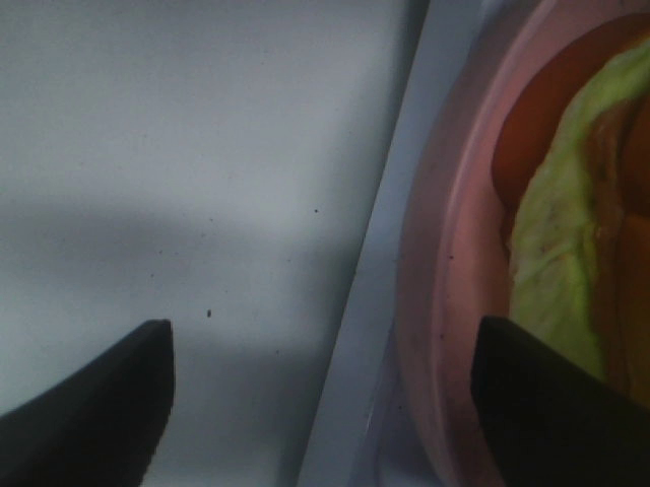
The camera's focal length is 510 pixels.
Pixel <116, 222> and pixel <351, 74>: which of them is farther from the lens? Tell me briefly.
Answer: Probably pixel <351, 74>.
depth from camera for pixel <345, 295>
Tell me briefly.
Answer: Approximately 213mm.
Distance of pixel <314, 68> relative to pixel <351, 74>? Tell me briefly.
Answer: About 16mm, straight-line.
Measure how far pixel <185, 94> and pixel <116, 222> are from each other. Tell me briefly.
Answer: ~48mm
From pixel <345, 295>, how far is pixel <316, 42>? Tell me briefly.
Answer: About 101mm.
